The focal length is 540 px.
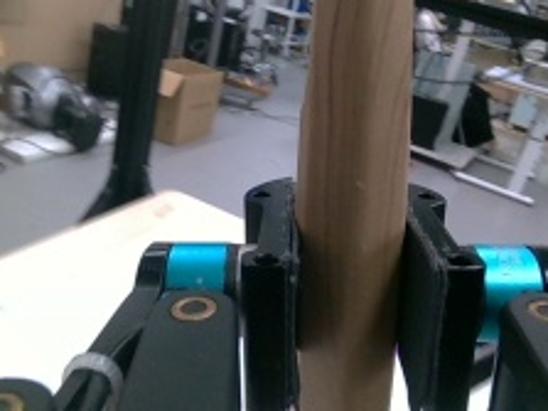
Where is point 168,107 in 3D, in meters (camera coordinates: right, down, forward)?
(-0.527, -0.493, 2.680)

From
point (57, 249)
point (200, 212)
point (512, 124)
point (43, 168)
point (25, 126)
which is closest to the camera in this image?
point (57, 249)

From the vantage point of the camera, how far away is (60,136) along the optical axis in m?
2.428

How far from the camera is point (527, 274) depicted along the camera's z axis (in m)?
0.079

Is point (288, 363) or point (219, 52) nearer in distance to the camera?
point (288, 363)

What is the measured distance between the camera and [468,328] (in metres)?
0.076

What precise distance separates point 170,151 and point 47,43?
36.86 inches

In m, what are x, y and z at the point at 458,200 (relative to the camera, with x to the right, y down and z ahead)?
(1.055, -0.029, 3.021)

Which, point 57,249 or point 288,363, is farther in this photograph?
point 57,249

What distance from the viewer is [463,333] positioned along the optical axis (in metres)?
0.077

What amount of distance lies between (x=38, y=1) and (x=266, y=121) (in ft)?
4.934

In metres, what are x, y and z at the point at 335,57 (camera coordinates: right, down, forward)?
(0.010, -0.023, 0.083)

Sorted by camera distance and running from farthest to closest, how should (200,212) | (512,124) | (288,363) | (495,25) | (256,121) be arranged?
(512,124) > (256,121) > (495,25) > (200,212) > (288,363)

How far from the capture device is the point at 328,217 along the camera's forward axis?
87 mm

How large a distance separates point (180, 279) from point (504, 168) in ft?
13.284

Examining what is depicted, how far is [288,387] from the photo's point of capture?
3.24 inches

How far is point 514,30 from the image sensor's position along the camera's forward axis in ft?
3.284

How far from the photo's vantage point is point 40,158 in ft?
7.406

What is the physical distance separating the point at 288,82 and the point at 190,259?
15.492 ft

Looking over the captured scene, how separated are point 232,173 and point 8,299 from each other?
6.959ft

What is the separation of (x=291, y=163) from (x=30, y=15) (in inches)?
59.90

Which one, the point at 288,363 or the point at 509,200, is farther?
the point at 509,200

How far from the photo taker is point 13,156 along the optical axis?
2.185 m
